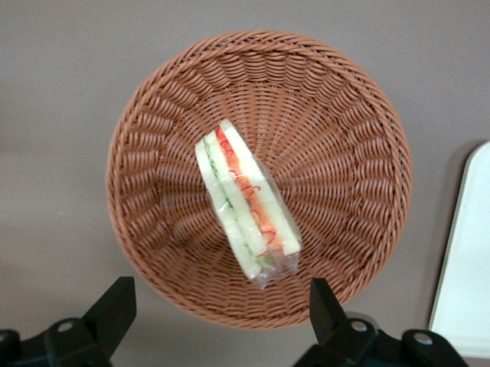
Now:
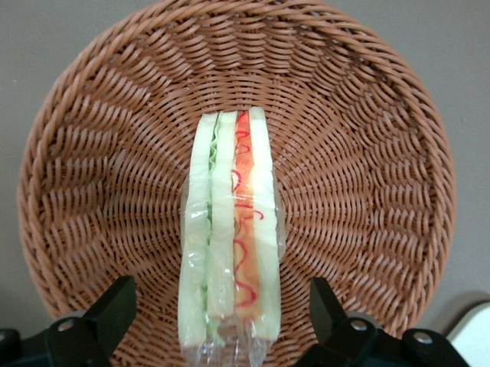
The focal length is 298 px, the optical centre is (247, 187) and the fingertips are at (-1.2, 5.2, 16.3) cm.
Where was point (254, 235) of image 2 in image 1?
[259, 201]
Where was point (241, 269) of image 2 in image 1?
[261, 224]
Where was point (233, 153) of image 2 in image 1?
[225, 159]
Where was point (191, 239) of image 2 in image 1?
[227, 223]
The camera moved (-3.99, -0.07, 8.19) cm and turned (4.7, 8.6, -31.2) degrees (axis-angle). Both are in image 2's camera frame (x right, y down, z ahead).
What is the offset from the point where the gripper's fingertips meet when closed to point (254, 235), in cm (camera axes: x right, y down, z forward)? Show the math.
In image 1: (259, 201)
Lens distortion: small
With the camera's turn undone = (259, 201) rotated by (-4.7, -8.6, 31.2) degrees = (200, 217)
Parallax in x = 200 - 254 = -54 px
Pixels from centre = 200 - 247 = -47 px
Depth = (focal length × move right - pixels from centre × move ahead) / parallax = (298 × (-3.99) - (-47) × 8.19) / (-54) = (-1189.02 - (-384.93)) / (-54) = -804.09 / (-54) = 14.9 cm
Right of the camera = (x - centre x) × depth / focal length = (254 - 247) × 14.9 / 298 = 0.3 cm
Down from the camera = (y - centre y) × depth / focal length = (235 - 187) × 14.9 / 298 = 2.4 cm
Offset = (right, down, depth) - fingertips = (0.3, 2.4, 14.9) - (-1.2, 5.2, 16.3) = (1.5, -2.8, -1.4) cm
Between the fingers? no
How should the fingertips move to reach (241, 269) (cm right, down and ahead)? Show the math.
In image 1: (261, 224)
Lens distortion: small
With the camera's turn undone = (261, 224) rotated by (-4.7, -8.6, 31.2) degrees = (190, 238)
Parallax in x = 190 - 241 = -51 px
Pixels from centre = 190 - 247 = -57 px
Depth = (focal length × move right - pixels from centre × move ahead) / parallax = (298 × (-3.99) - (-57) × 8.19) / (-51) = (-1189.02 - (-466.83)) / (-51) = -722.19 / (-51) = 14.2 cm
Right of the camera = (x - centre x) × depth / focal length = (241 - 247) × 14.2 / 298 = -0.3 cm
Down from the camera = (y - centre y) × depth / focal length = (269 - 187) × 14.2 / 298 = 3.9 cm
Offset = (right, down, depth) - fingertips = (-0.3, 3.9, 14.2) - (-1.2, 5.2, 16.3) = (0.9, -1.3, -2.1) cm
Between the fingers? maybe
